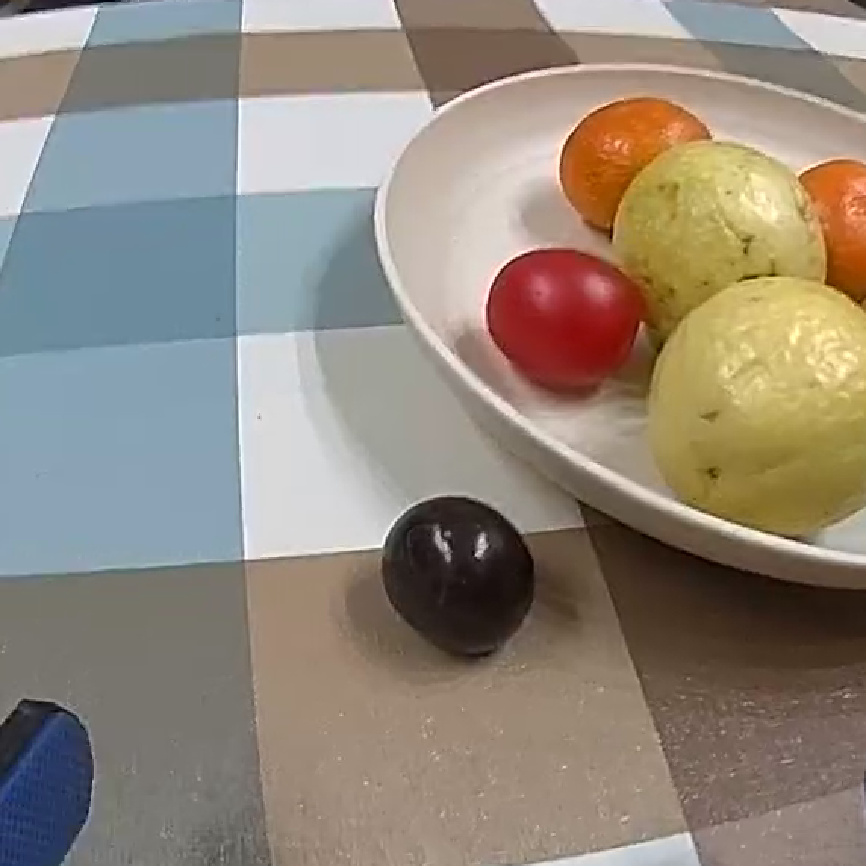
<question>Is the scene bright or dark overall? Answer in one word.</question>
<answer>Bright</answer>
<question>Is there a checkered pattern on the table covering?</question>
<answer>Yes, the table covering has a checkered pattern.</answer>
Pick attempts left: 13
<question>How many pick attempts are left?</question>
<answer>13 pick attempts</answer>
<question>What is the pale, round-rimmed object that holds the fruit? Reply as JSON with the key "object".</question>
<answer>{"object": "plate"}</answer>
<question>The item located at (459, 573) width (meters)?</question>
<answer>0.031</answer>
